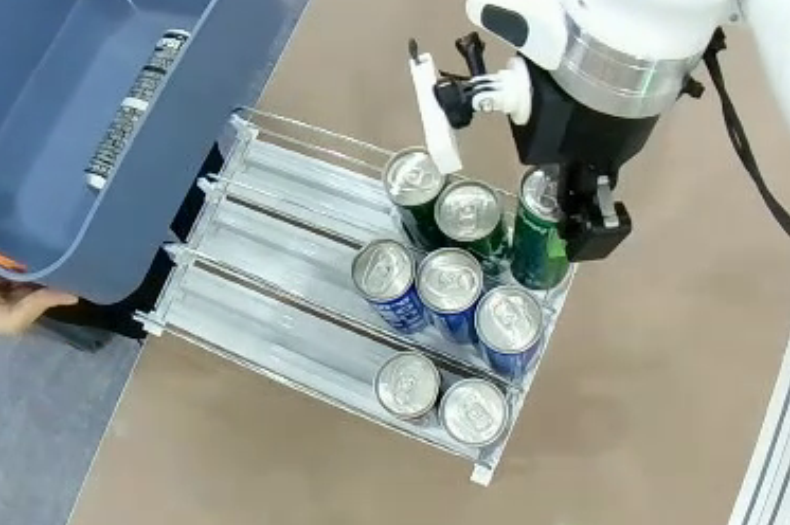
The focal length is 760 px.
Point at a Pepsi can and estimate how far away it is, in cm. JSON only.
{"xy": [509, 316], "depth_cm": 55.3}
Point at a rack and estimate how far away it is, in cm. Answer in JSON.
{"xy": [259, 291], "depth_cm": 75.4}
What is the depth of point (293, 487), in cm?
70.9
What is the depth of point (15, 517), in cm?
175.1
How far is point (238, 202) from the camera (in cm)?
78.1
